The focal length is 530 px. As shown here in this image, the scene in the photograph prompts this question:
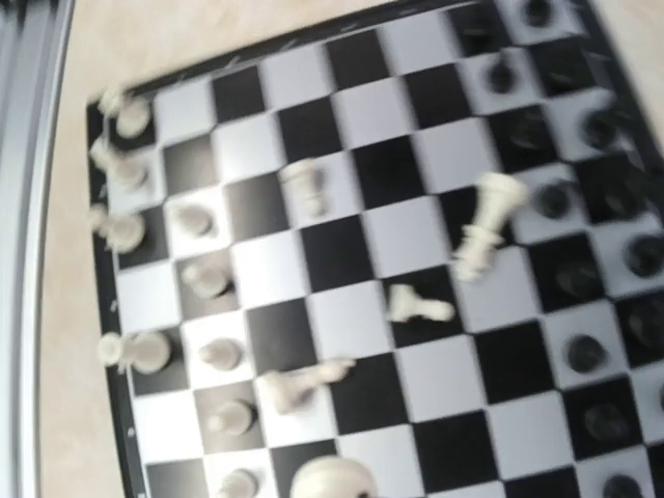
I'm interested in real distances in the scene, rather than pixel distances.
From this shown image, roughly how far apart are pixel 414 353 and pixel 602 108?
14.2 centimetres

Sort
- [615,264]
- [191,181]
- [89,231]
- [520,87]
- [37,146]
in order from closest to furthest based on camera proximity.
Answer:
[615,264] → [520,87] → [191,181] → [89,231] → [37,146]

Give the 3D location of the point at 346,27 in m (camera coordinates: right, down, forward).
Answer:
(0.010, -0.115, 0.262)

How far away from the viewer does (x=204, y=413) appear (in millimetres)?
233

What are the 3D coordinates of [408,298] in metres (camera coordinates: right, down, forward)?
(0.033, 0.020, 0.214)

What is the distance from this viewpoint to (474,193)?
23.0cm

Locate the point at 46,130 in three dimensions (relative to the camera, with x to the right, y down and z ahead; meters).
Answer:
(-0.178, -0.075, 0.308)

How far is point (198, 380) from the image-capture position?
0.24 metres

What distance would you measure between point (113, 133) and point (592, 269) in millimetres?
250

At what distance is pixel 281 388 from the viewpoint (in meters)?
0.22

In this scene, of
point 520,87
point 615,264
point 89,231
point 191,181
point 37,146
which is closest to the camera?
point 615,264

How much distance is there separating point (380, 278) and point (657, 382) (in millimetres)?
128

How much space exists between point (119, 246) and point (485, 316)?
177 millimetres

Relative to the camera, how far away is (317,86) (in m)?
0.26

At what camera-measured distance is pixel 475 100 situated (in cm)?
23.9

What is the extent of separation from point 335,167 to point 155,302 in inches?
4.26

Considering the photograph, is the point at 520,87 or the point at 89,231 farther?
the point at 89,231

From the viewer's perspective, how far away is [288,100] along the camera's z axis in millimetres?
259

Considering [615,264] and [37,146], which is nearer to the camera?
[615,264]

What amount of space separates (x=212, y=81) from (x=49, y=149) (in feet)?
0.39

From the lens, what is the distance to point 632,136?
8.70 inches

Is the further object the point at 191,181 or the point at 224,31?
the point at 224,31

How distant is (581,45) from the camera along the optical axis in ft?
0.77
